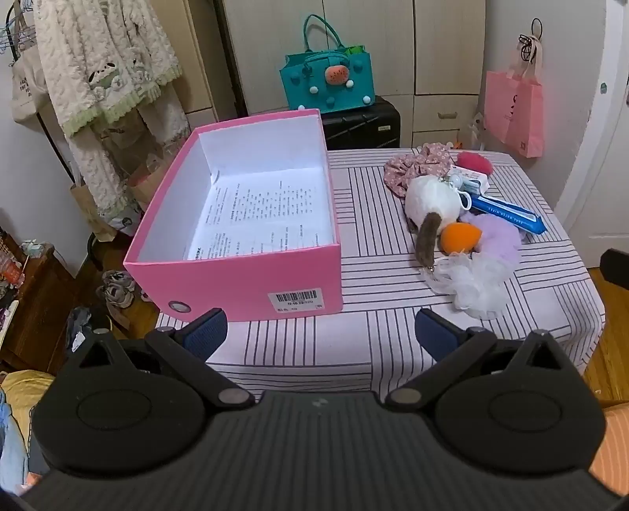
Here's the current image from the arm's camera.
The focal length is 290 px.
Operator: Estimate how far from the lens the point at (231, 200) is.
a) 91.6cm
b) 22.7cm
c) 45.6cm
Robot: c
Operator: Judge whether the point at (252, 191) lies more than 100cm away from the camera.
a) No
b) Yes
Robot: a
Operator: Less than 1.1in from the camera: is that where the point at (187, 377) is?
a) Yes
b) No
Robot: b
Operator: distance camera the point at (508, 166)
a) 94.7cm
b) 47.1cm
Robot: b
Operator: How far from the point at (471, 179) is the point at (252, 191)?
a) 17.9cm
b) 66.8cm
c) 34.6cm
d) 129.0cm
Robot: c
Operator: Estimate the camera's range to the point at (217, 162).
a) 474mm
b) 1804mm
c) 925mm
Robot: a
